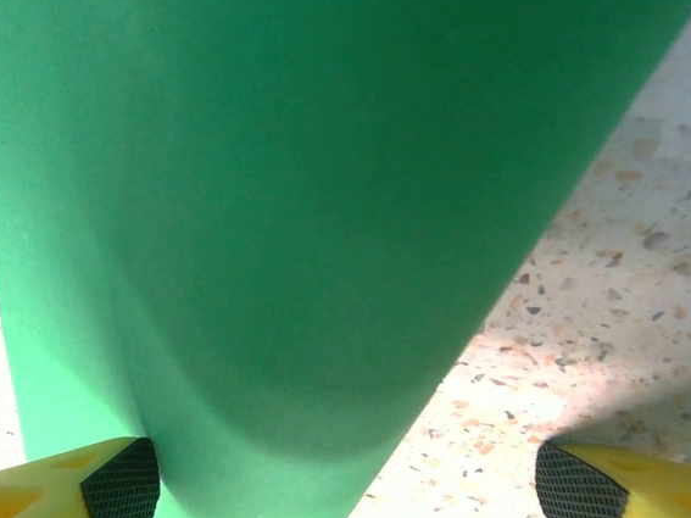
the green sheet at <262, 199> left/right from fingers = left by 1.3 centimeters
